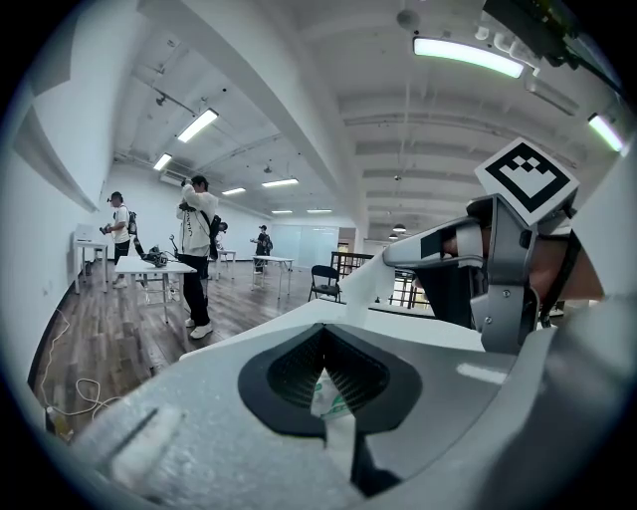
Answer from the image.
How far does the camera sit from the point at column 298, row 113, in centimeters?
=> About 108.5 cm from the camera.
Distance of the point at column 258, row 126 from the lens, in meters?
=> Around 2.296 m.
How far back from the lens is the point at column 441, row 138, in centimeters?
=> 210.2 cm from the camera.
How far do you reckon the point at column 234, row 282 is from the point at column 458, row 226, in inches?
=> 156.9 in or so.
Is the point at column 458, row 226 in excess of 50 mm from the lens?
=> yes
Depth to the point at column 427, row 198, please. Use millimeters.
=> Its depth is about 4477 mm.
